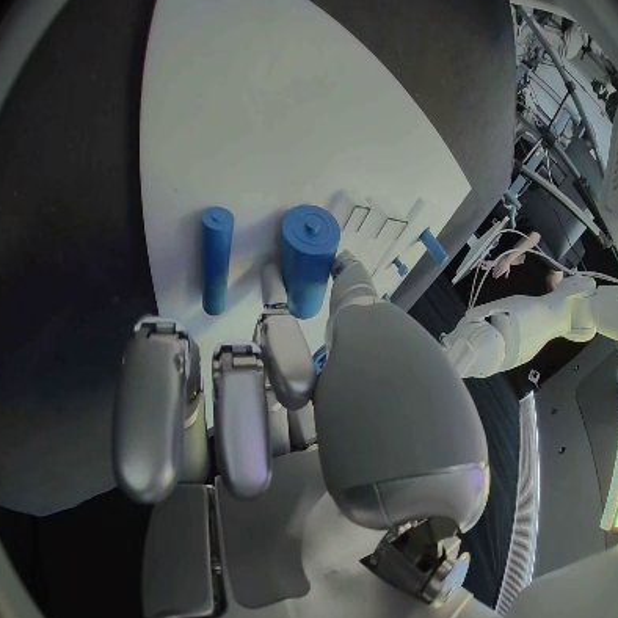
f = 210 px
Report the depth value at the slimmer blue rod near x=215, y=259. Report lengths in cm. 9.0 centimetres
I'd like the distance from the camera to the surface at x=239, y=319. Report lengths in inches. 6.2 inches
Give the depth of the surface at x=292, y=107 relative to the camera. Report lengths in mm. 77 millimetres
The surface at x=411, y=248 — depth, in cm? 26.7 centimetres
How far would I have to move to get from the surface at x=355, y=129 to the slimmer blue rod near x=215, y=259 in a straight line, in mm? 92 millimetres
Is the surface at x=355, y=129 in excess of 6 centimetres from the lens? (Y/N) Y
